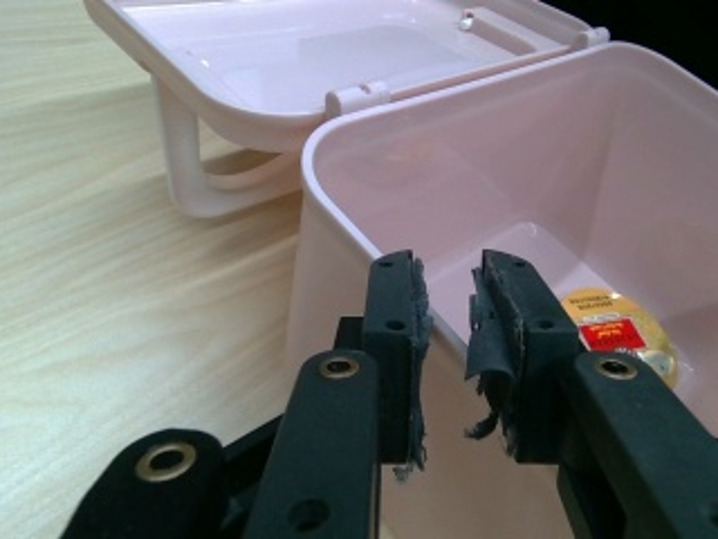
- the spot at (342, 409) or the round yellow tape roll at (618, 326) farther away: The round yellow tape roll at (618, 326).
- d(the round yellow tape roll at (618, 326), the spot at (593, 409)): 8.5 inches.
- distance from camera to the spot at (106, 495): 2.1 inches.
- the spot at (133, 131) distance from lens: 12.1 inches.
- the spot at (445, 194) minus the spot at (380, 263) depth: 5.2 inches.
